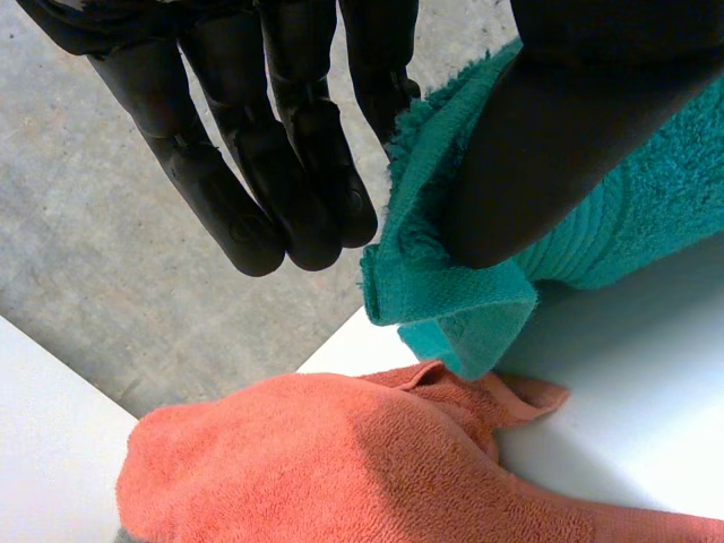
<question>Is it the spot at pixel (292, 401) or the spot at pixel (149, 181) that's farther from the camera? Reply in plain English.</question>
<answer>That's the spot at pixel (149, 181).</answer>
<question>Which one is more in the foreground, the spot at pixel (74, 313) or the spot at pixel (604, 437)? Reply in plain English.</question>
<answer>The spot at pixel (604, 437) is nearer the lens.</answer>
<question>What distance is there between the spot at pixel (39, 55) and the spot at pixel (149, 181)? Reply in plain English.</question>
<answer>About 16.3 cm.</answer>
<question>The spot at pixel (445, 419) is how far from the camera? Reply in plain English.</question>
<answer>It's roughly 22.7 cm from the lens.</answer>
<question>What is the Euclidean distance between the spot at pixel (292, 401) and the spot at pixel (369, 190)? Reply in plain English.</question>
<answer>It's about 37.0 cm.</answer>
